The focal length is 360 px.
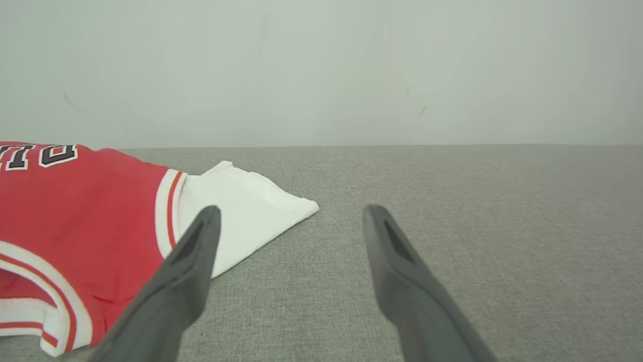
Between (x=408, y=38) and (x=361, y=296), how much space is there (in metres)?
0.48

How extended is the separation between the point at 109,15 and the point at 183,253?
0.57 meters

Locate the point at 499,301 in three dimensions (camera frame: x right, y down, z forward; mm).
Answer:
(119, 81, 238)

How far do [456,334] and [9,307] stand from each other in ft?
0.82

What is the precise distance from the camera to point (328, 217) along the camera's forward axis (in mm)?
302

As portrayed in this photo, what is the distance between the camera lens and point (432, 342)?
6.9 centimetres

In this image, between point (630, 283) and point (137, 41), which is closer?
point (630, 283)

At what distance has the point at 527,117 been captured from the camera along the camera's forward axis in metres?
0.67

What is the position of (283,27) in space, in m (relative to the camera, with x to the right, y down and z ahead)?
(-0.058, -0.235, 0.549)

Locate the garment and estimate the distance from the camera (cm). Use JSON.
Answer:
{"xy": [4, 235], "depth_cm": 19.1}

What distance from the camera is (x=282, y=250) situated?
0.26m

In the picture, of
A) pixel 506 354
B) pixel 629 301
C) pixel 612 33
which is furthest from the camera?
pixel 612 33

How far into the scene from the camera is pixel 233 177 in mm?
332

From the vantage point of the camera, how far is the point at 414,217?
1.020ft

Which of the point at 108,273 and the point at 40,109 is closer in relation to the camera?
the point at 108,273

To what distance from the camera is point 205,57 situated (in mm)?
548

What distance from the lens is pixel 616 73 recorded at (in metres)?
0.66

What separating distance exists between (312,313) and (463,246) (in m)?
0.14
